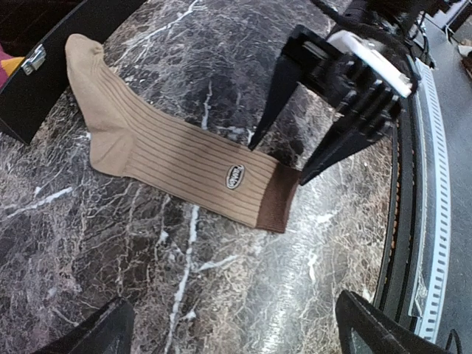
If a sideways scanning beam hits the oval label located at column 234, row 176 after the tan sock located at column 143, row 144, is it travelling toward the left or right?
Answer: Right
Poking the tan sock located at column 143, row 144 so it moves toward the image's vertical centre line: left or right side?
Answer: Left
